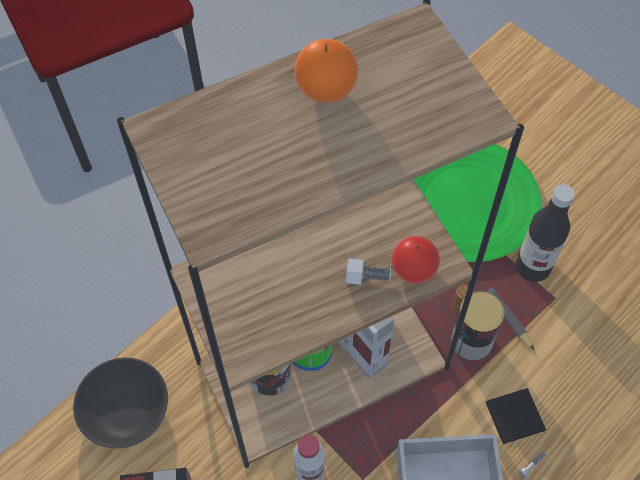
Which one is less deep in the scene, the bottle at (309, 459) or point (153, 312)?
the bottle at (309, 459)

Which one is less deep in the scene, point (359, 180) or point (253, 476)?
point (359, 180)

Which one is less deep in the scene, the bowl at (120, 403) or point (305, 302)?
point (305, 302)

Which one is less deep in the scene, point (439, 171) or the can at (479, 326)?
the can at (479, 326)

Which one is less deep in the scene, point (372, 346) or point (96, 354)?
point (372, 346)

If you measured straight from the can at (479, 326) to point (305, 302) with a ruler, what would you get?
roughly 0.33 m

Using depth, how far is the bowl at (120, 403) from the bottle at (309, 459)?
roughly 0.34 m

